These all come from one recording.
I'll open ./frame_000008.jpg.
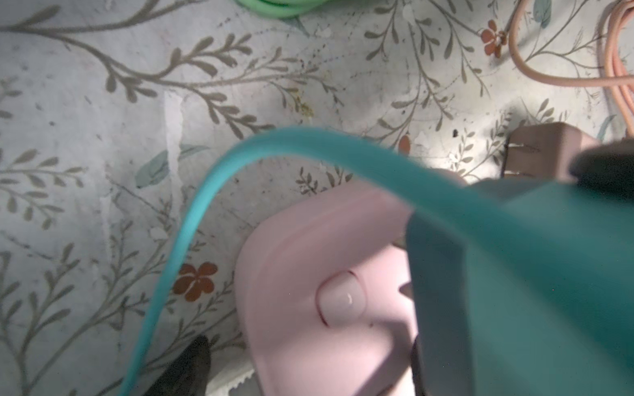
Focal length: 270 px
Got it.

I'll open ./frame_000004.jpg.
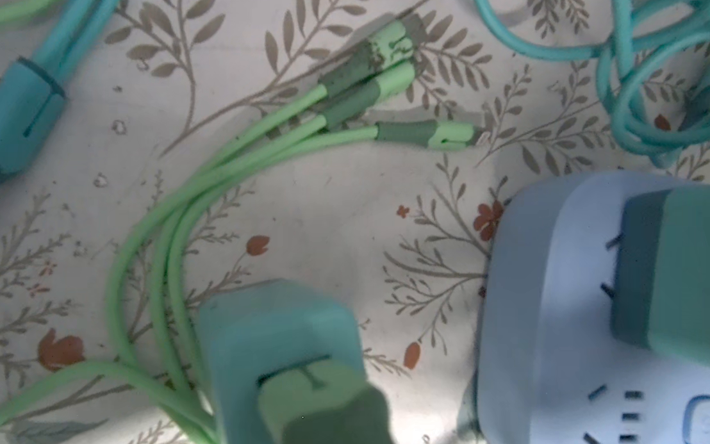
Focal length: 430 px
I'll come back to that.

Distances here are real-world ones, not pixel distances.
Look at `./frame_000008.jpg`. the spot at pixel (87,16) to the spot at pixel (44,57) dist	1.6 cm.
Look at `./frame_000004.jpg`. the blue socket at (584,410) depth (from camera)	12.7 cm.
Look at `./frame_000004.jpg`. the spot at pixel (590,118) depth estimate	16.7 cm.
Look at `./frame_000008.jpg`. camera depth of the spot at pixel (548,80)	15.7 cm.
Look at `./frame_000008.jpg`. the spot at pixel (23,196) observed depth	7.5 cm.
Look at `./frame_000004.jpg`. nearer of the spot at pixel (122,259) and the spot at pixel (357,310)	The spot at pixel (122,259).
